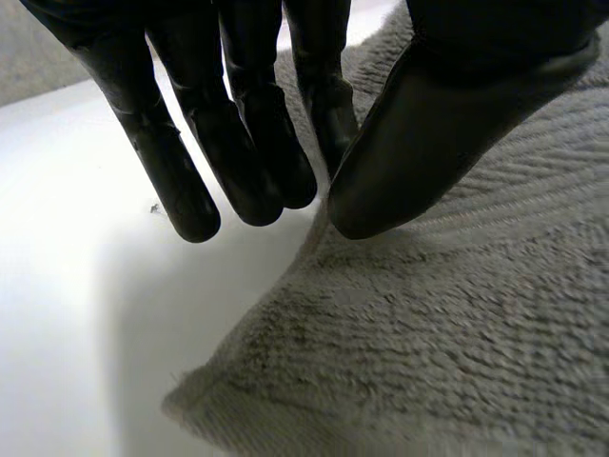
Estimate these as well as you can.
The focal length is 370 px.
- What's the distance to the spot at pixel (79, 106) from the camera position? A rough figure will do. Answer in a sentence.
- It's about 50 cm away.
